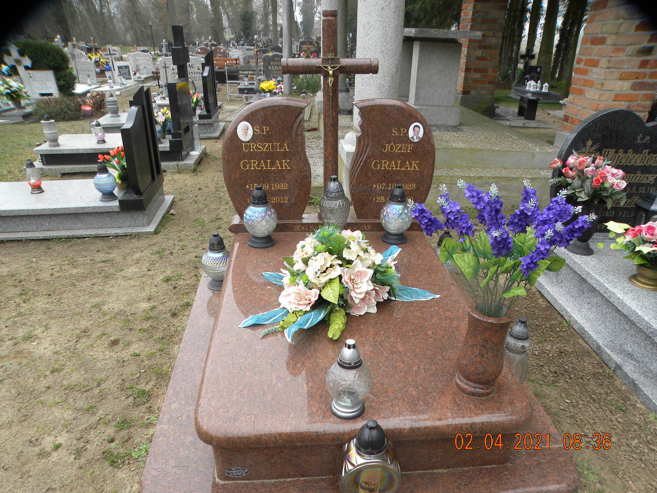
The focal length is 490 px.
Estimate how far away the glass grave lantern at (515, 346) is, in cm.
193.3
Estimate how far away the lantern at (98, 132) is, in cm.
523.8
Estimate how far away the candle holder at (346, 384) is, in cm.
153.6
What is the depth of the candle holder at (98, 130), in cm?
523.8
